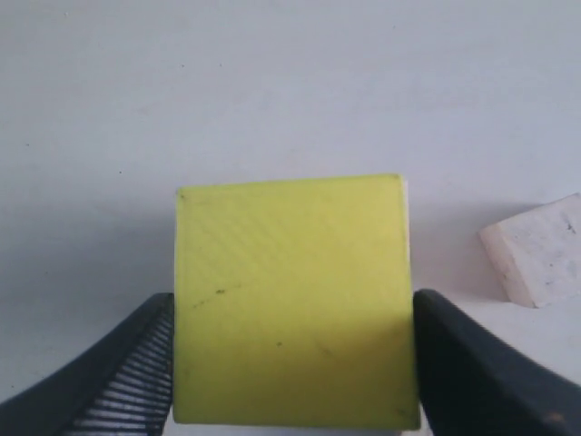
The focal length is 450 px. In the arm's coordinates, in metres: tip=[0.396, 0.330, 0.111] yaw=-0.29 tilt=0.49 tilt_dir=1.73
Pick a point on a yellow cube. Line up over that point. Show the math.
Yellow cube: pixel (295, 333)
Spot straight below the gripper: (294, 325)
Error right in the picture ≈ 0.003 m
Error up in the picture ≈ 0.001 m
Picture right, in the arm's axes = (cos(yaw), sin(yaw)) = (cos(-0.29), sin(-0.29)) = (0.958, -0.286)
Picture up, in the arm's axes = (-sin(yaw), cos(yaw)) = (0.286, 0.958)
Move = error right * picture right + error up * picture up = 0.003 * (0.958, -0.286) + 0.001 * (0.286, 0.958) = (0.003, 0.000) m
Target = tip + move = (0.396, 0.330) + (0.003, 0.000) = (0.399, 0.330) m
Length of the move = sqrt(0.003^2 + 0.000^2) = 0.003 m
Lined up before the move (within 0.02 m)? 0.003 < 0.02, so yes
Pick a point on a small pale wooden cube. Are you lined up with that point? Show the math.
Small pale wooden cube: pixel (533, 247)
Spot straight below the gripper: (294, 325)
Error right in the picture ≈ 0.086 m
Error up in the picture ≈ 0.022 m
Picture right, in the arm's axes = (cos(yaw), sin(yaw)) = (cos(-0.29), sin(-0.29)) = (0.958, -0.286)
Picture up, in the arm's axes = (-sin(yaw), cos(yaw)) = (0.286, 0.958)
Move = error right * picture right + error up * picture up = 0.086 * (0.958, -0.286) + 0.022 * (0.286, 0.958) = (0.089, -0.004) m
Target = tip + move = (0.396, 0.330) + (0.089, -0.004) = (0.485, 0.326) m
Length of the move = sqrt(0.089^2 + (-0.004)^2) = 0.089 m
Lined up (within 0.02 m)? 0.089 >= 0.02, so no
